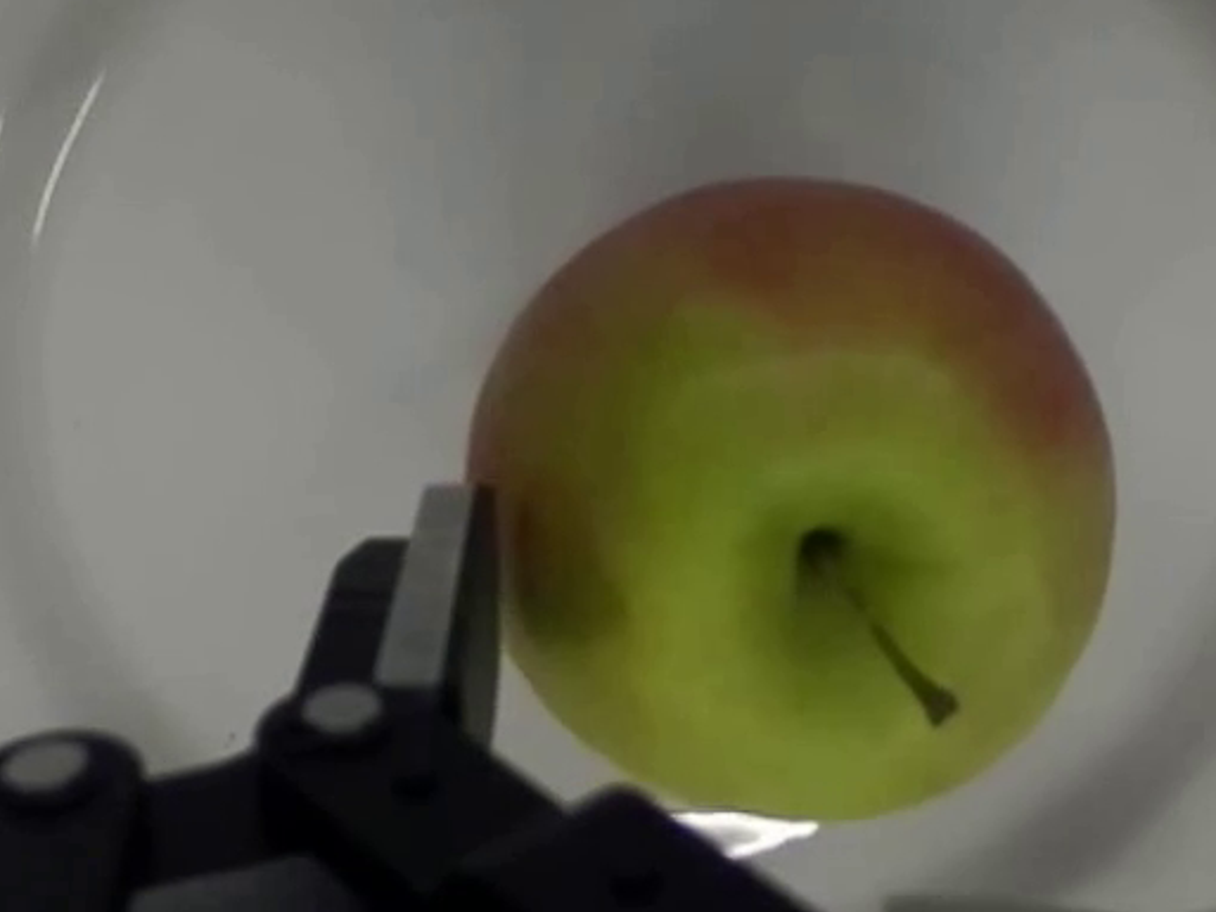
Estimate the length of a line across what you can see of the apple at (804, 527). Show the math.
Physical span ≈ 6.2 cm
Edges: (735, 183), (862, 817)
Span in the image = √((862 − 735)² + (817 − 183)²) = 647 px
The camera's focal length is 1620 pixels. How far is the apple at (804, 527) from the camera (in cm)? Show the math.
Depth = focal length × physical span ÷ span in the image = 1620 × 6.2 ÷ 647 = 15.5 cm
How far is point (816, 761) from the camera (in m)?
0.151
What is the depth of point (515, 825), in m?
0.101
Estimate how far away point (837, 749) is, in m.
0.151
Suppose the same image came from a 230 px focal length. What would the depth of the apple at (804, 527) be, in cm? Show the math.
Depth = focal length × physical span ÷ span in the image = 230 × 6.2 ÷ 647 = 2.2 cm
